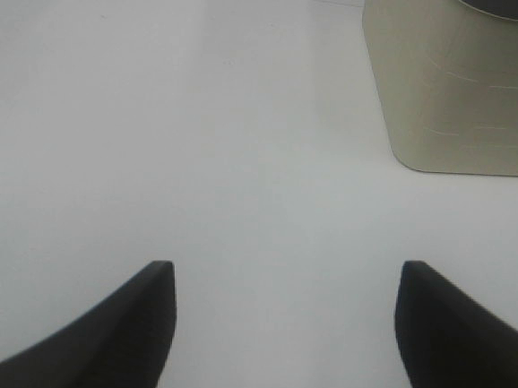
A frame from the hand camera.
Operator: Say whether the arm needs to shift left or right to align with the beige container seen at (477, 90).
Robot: Right
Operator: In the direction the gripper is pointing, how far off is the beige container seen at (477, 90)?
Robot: 29.4 centimeters
